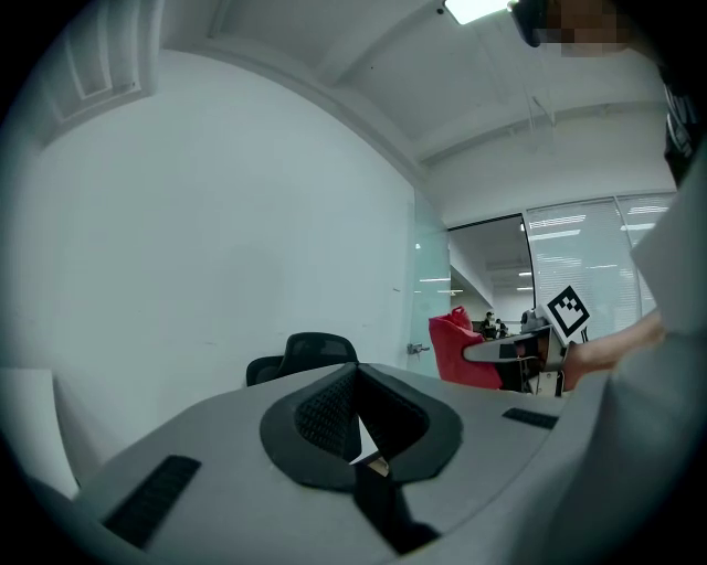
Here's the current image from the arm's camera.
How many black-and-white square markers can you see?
I can see one black-and-white square marker.

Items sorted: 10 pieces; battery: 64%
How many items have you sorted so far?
I have sorted 10 pieces so far.

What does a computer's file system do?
A file system organizes how data is stored, named and retrieved on a storage device.

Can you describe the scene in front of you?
I'm looking through a fisheye view at a grey surface in an office-like room, with my dark gripper fingers in the foreground. There is a plain white wall with black chairs on the left, and a glass partition with an open doorway on the right. A person's arm reaches in from the right, near a device and a bright red item.

The spot at pixel (225, 169) and the spot at pixel (386, 201): how much farther off is the second one (mm)?
705 millimeters

Say whether the spot at pixel (239, 273) is located less than 790 millimeters from the camera that shot this. (yes/no)
yes

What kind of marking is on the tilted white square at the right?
It has a black-and-white blocky pattern, like a square fiducial marker.

Tell me the distance from the viewpoint to the spot at (458, 348). Give it in mm.
215 millimeters

